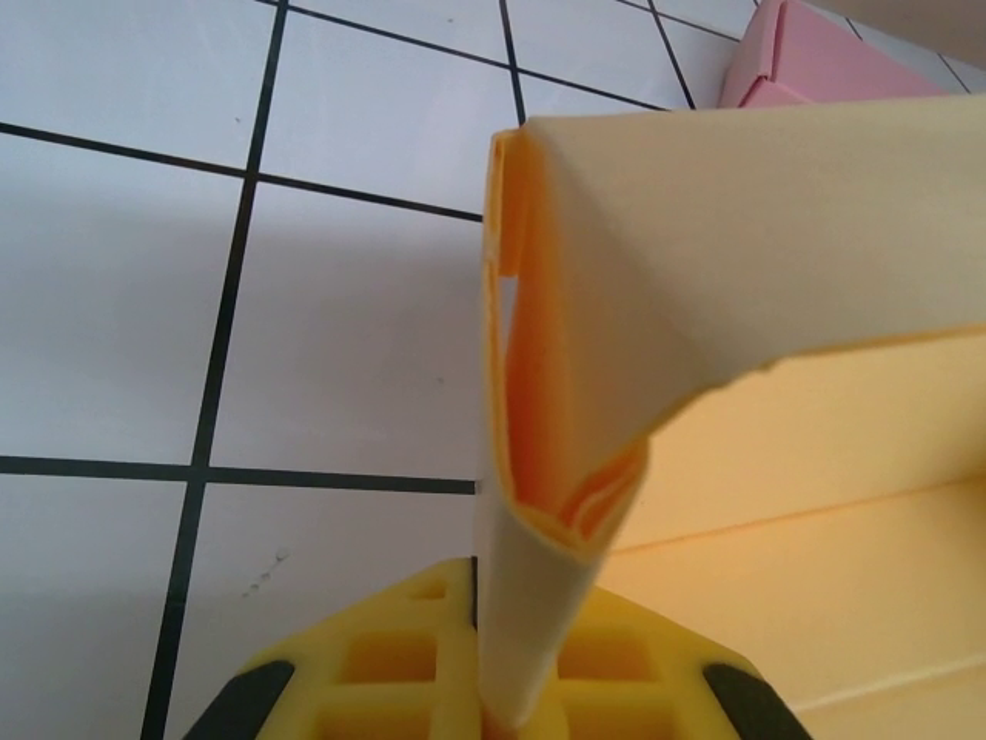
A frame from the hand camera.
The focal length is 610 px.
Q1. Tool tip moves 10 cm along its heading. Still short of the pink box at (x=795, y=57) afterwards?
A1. yes

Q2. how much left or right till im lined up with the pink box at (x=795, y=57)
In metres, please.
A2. Estimate: 0.139 m right.

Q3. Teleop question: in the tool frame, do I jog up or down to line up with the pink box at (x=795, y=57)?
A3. You'd move up.

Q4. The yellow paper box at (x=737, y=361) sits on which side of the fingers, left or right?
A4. From what I can see, right.

